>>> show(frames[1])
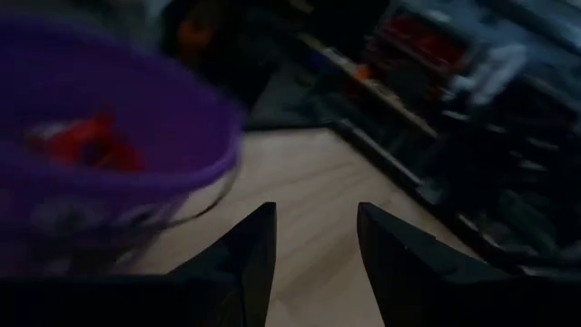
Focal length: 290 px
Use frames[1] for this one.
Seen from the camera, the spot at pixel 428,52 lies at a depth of 3.6 meters.
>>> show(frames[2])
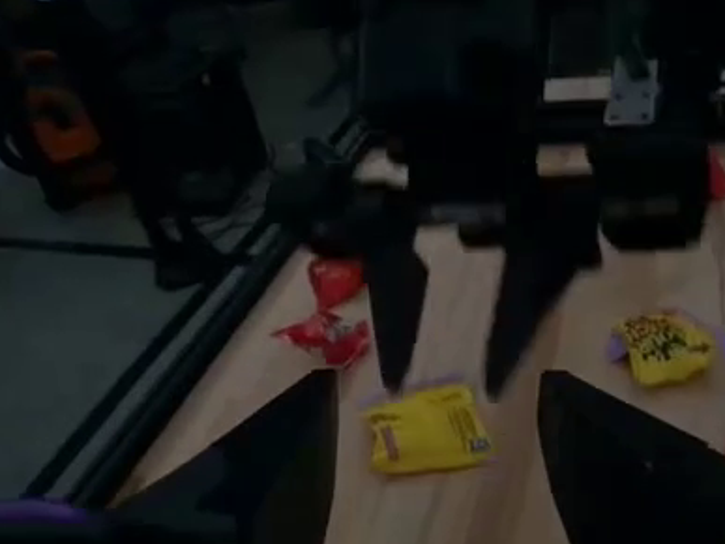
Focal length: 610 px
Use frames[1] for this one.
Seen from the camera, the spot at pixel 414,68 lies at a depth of 3.4 meters.
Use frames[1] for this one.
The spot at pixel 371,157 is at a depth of 0.8 meters.
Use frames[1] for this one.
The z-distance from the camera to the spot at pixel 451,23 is 3.7 meters.
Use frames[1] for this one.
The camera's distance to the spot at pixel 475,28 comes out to 3.6 meters.
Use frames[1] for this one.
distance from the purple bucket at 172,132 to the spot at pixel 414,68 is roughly 3.7 meters
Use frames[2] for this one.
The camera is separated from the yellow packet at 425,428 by 0.4 meters.
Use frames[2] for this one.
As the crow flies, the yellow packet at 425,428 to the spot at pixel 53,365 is 1.8 meters.
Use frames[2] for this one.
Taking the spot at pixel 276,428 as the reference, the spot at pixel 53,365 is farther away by 1.9 meters.
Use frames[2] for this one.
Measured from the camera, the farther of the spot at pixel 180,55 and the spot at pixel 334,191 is the spot at pixel 180,55.
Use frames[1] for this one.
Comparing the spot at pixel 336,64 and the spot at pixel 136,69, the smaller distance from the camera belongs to the spot at pixel 136,69.
